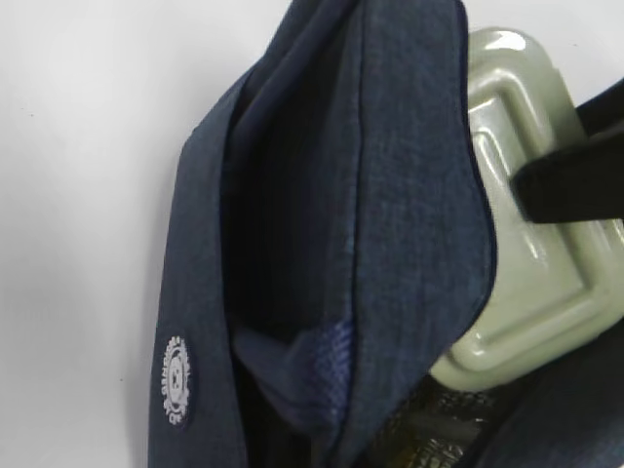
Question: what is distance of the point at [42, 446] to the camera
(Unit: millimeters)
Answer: 277

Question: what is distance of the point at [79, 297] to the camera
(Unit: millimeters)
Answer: 306

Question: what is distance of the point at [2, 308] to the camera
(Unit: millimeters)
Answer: 295

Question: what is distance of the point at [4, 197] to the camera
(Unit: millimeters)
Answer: 315

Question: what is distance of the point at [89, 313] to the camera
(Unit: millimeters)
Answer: 305

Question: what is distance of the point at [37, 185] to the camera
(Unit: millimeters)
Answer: 321

